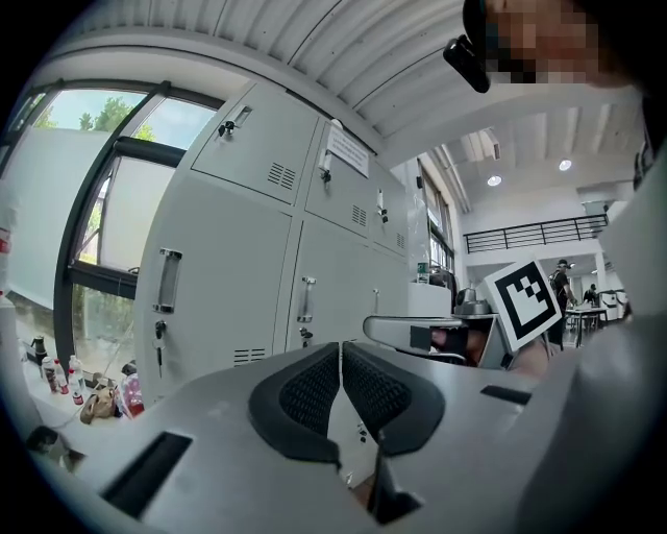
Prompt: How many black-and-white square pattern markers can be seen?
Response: One

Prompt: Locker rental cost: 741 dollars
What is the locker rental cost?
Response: 741 dollars

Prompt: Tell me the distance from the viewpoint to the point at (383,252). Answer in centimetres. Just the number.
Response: 61.2

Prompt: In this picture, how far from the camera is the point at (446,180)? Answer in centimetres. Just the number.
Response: 411.2

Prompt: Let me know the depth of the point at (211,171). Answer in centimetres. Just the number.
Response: 25.7

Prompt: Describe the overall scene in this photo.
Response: A gripper with dark textured fingertips points toward a bank of pale grey metal lockers with keys hanging from their locks. Windows stand to the left with bottles and bags near the floor, and on the right there is a second gripper-like device with a black-and-white square marker. Behind it is a bright, open room with a high ceiling, a railing and people in the background.

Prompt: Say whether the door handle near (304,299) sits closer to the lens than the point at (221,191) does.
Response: No.

